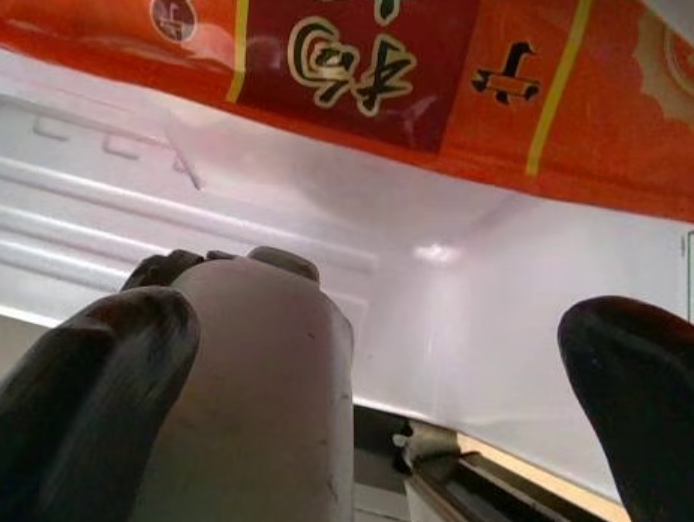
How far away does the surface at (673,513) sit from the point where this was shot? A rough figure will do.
77 millimeters
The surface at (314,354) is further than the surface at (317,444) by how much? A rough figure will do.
23 millimeters
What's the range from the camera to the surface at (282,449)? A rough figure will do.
106 millimeters
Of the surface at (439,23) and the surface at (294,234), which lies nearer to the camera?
The surface at (439,23)
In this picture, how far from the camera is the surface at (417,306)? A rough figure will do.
429 millimeters
